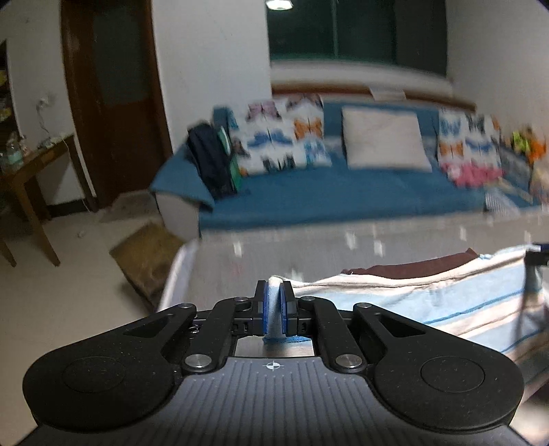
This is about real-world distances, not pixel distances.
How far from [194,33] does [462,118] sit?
2.070 meters

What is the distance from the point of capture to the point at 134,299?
46.17 inches

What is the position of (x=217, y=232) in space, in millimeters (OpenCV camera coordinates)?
(-251, 27, 1109)

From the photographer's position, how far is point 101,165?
1817 millimetres

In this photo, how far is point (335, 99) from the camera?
1.580 m

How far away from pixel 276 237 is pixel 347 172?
1.088 metres

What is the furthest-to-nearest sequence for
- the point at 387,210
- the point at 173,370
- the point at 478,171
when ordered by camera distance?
the point at 478,171
the point at 387,210
the point at 173,370

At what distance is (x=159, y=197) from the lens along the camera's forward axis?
41.73 inches

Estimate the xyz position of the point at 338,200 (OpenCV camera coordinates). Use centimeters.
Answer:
(30.0, -12.4, 118.0)

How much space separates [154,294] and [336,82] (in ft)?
6.761

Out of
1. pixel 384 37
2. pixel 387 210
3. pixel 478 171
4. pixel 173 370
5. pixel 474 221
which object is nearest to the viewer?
pixel 173 370

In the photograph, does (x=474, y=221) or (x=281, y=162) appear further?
(x=281, y=162)

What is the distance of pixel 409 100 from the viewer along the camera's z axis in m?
1.709

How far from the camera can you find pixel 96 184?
1823 millimetres

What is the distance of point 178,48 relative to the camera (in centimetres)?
134.9

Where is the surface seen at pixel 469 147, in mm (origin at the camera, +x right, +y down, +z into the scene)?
(1486, -602, 1467)

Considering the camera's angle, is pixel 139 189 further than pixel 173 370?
Yes

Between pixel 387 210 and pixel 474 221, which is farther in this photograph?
pixel 387 210

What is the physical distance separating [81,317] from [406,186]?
1.942 metres

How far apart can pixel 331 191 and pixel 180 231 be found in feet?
2.455

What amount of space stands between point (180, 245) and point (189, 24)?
4.870ft

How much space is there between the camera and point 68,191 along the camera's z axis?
180.3 cm

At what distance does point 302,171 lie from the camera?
4.732ft
